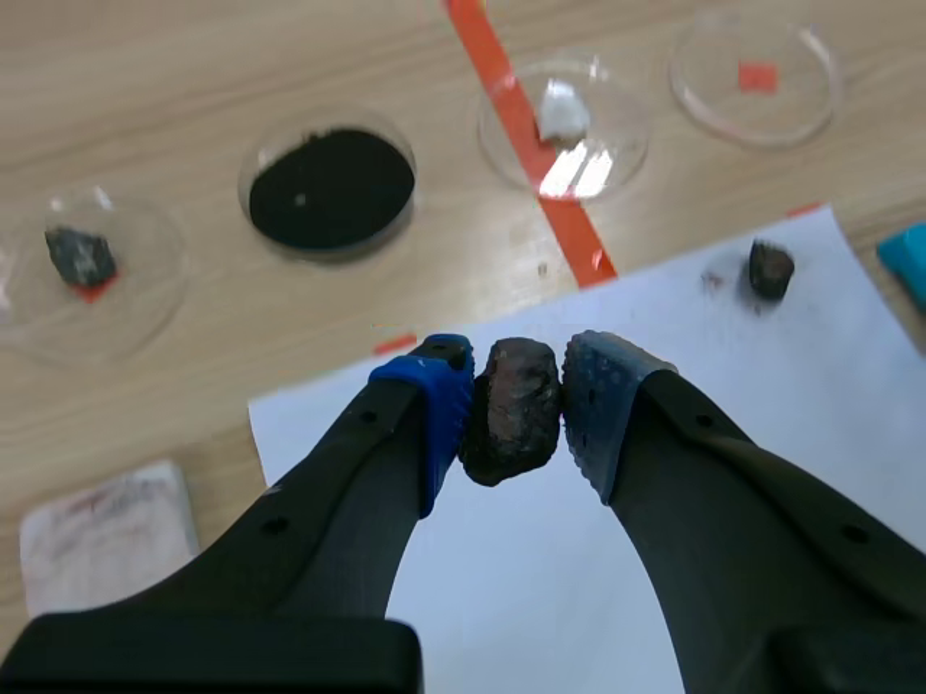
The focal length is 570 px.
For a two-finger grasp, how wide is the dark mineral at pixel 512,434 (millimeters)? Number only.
22
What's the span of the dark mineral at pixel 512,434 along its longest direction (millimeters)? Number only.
37
